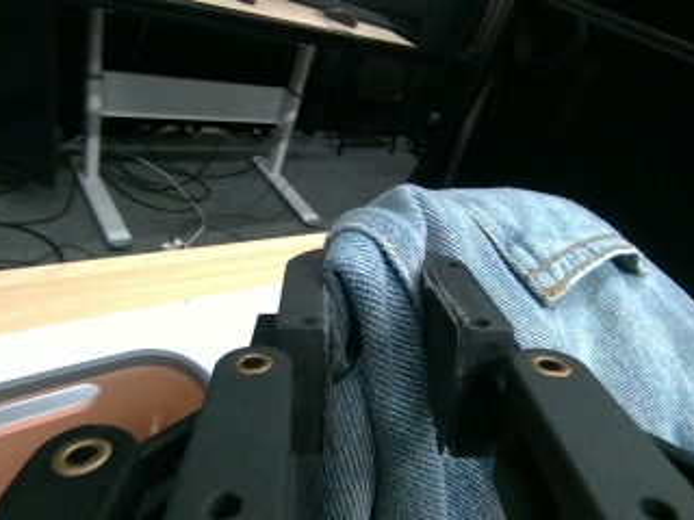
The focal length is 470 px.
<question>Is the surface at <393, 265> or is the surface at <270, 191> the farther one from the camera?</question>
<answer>surface at <270, 191></answer>
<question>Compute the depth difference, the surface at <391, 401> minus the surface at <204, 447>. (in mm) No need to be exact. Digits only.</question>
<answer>37</answer>
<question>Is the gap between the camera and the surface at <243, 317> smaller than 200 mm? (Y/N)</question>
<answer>N</answer>
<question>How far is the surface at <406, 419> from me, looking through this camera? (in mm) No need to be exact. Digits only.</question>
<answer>90</answer>
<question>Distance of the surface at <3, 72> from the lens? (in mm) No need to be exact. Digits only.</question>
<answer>1168</answer>
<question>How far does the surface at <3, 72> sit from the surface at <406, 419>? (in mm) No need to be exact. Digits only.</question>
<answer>1494</answer>
